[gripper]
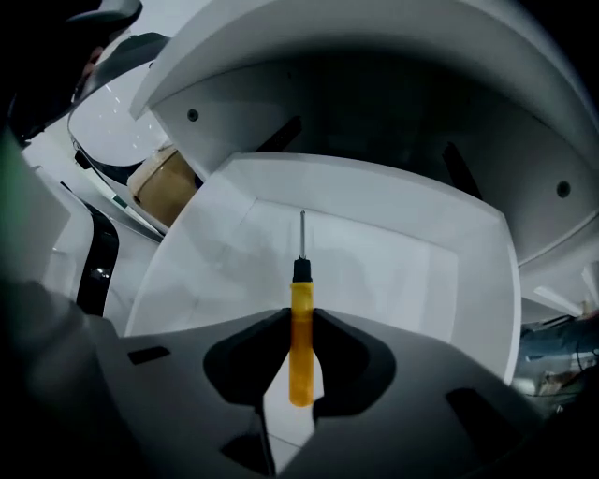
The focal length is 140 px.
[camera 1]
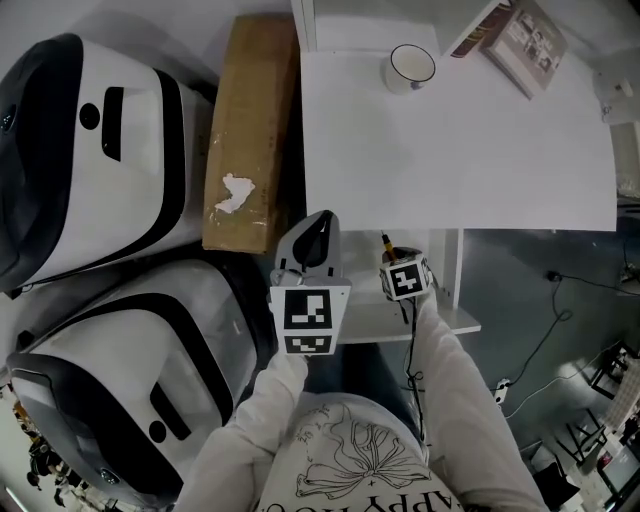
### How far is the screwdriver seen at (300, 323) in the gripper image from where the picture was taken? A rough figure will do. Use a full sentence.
In camera coordinates, the screwdriver seen at (300, 323) in the gripper image has a depth of 4 inches.

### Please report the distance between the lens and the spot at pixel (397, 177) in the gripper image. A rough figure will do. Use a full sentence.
The distance from the camera to the spot at pixel (397, 177) in the gripper image comes out to 4 inches.

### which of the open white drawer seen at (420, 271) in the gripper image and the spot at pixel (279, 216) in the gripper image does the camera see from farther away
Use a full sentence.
In terms of distance to the camera, between the open white drawer seen at (420, 271) in the gripper image and the spot at pixel (279, 216) in the gripper image the larger belongs to the spot at pixel (279, 216) in the gripper image.

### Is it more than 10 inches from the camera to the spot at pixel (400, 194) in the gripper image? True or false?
False

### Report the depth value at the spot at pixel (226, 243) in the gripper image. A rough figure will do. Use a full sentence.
From the look of it, the spot at pixel (226, 243) in the gripper image is 8 inches from the camera.

